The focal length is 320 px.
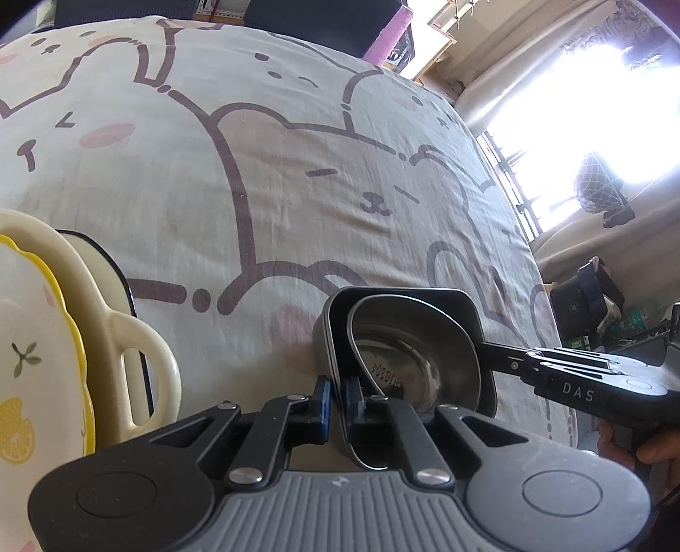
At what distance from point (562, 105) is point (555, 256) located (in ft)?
4.479

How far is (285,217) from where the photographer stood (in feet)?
0.792

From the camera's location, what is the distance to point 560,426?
1.155ft

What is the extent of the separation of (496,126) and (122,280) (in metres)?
3.152

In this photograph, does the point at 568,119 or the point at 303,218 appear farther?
the point at 568,119

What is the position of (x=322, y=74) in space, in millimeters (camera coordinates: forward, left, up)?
(347, 22, 323)

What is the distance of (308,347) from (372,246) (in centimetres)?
11.4

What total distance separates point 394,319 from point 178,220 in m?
0.165

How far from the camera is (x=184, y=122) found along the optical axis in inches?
8.77

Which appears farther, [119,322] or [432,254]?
[432,254]

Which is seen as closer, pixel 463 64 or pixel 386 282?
pixel 386 282

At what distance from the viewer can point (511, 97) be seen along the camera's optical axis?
6.367 ft

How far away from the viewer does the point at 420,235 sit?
315 millimetres

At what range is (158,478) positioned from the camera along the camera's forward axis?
0.174 feet

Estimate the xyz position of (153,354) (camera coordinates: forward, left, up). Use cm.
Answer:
(10.7, 7.1, -1.7)

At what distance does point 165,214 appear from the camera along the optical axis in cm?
19.3

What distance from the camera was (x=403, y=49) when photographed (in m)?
1.611

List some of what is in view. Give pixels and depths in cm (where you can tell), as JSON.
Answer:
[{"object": "yellow-rimmed plate", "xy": [34, 361]}, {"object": "steel bowl", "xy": [417, 340], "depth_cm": 21.6}, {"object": "black square dish", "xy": [446, 297], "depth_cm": 22.1}]
